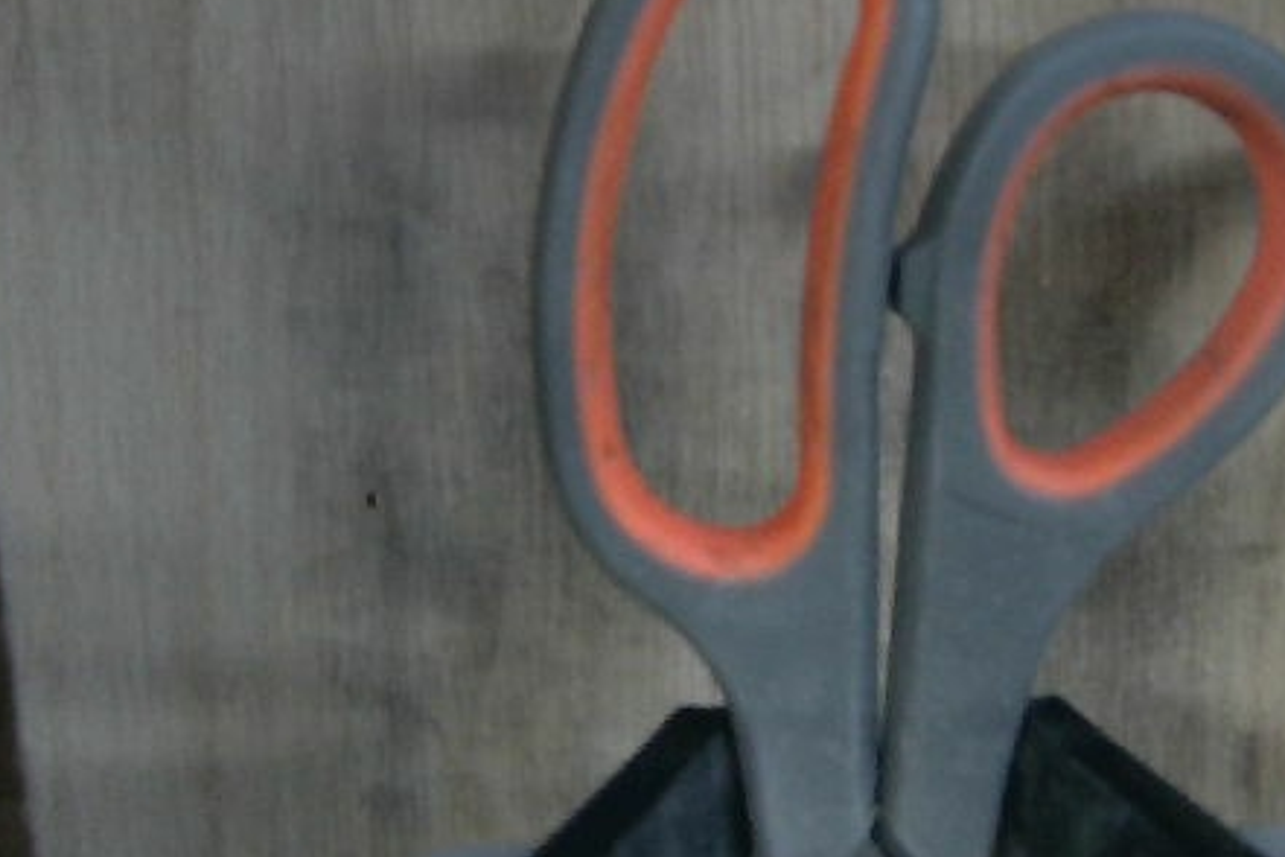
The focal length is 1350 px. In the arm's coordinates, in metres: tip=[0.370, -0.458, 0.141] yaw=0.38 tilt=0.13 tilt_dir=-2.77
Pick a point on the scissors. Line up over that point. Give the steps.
Scissors: pixel (869, 797)
Going straight down, the gripper lands at: (863, 748)
Error right in the picture ≈ 0.002 m
Error up in the picture ≈ 0.003 m
Picture right, in the arm's axes = (cos(yaw), sin(yaw)) = (cos(0.38), sin(0.38)) = (0.929, 0.371)
Picture up, in the arm's axes = (-sin(yaw), cos(yaw)) = (-0.371, 0.929)
Move = error right × picture right + error up × picture up = 0.002 × (0.929, 0.371) + 0.003 × (-0.371, 0.929) = (0.001, 0.004) m
New position = tip + move = (0.370, -0.458) + (0.001, 0.004) = (0.371, -0.454) m
Length of the move = √(0.001² + 0.004²) = 0.004 m
Lined up already (within 0.02 m)? 0.004 < 0.02, so yes
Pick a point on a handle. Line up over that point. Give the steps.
Handle: pixel (773, 599)
Going straight down, the gripper lands at: (863, 748)
Error right in the picture ≈ -0.007 m
Error up in the picture ≈ 0.026 m
Picture right, in the arm's axes = (cos(yaw), sin(yaw)) = (cos(0.38), sin(0.38)) = (0.929, 0.371)
Picture up, in the arm's axes = (-sin(yaw), cos(yaw)) = (-0.371, 0.929)
Move = error right × picture right + error up × picture up = -0.007 × (0.929, 0.371) + 0.026 × (-0.371, 0.929) = (-0.016, 0.022) m
New position = tip + move = (0.370, -0.458) + (-0.016, 0.022) = (0.354, -0.436) m
Length of the move = √((-0.016)² + 0.022²) = 0.027 m
Lined up already (within 0.02 m)? 0.027 ≥ 0.02, so no
